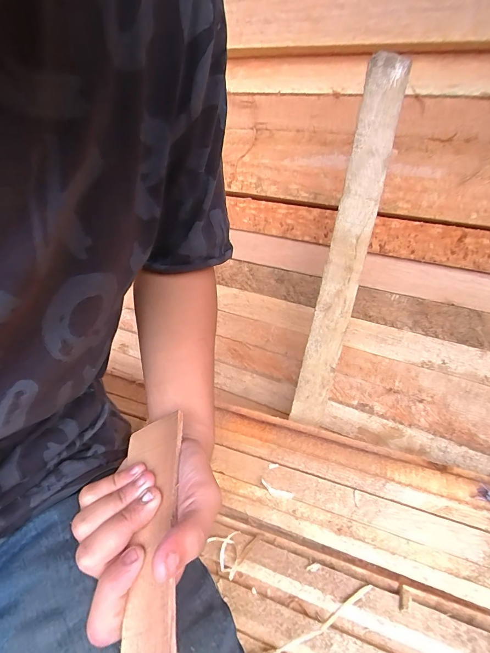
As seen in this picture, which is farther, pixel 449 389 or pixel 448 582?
pixel 449 389

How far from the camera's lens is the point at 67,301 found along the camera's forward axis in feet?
0.641

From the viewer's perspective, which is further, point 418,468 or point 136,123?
point 418,468

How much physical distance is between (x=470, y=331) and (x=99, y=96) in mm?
527

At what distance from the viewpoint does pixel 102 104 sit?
166 mm

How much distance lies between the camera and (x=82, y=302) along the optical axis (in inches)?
7.98

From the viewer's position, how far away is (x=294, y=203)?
21.87 inches

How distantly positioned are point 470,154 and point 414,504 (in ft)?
1.619

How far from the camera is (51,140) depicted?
15.3 cm

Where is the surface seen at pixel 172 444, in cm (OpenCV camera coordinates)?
(-5.1, 8.4, 22.7)

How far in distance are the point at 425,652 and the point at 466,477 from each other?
172 millimetres

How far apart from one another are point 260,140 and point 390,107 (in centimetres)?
24.1

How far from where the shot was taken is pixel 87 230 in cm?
18.5

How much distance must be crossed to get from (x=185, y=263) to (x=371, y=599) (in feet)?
1.267

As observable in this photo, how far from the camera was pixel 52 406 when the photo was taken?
216 mm

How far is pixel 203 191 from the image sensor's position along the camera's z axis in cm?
27.1

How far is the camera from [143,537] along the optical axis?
0.193 metres

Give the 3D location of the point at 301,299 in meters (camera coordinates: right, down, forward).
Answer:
(0.101, -0.048, 0.574)

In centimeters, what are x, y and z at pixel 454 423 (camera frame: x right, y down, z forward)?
(32.9, 15.2, 50.3)

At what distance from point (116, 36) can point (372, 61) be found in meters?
0.347

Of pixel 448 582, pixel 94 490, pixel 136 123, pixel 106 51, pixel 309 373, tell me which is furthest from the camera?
pixel 309 373

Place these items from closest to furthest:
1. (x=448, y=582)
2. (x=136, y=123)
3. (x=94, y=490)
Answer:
(x=136, y=123)
(x=94, y=490)
(x=448, y=582)

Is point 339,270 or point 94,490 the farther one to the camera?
point 339,270
